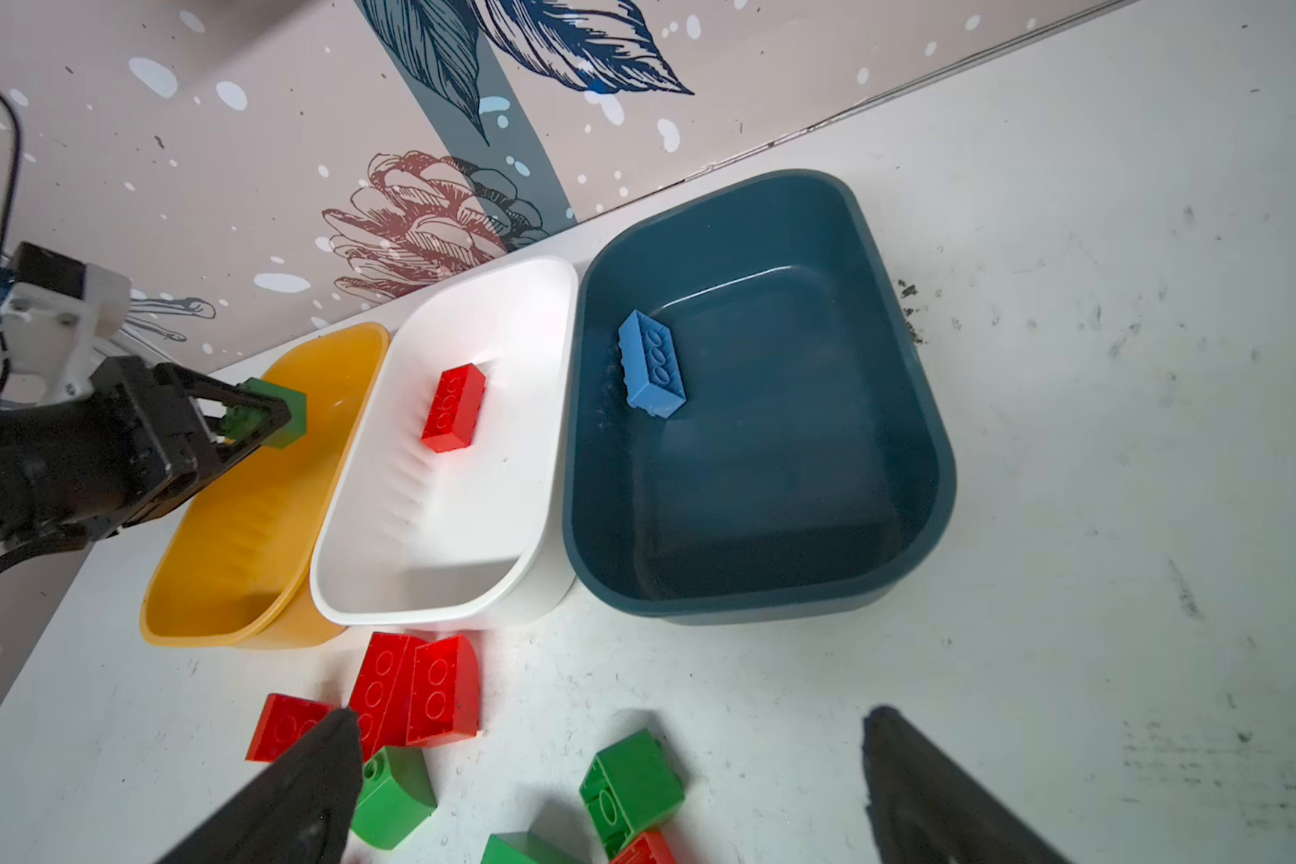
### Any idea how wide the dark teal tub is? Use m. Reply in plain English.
The true width of the dark teal tub is 0.166 m.

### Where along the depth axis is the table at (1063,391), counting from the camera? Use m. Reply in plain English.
By my estimate, the table is 0.244 m from the camera.

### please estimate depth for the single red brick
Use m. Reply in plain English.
The distance between the lens and the single red brick is 0.389 m.

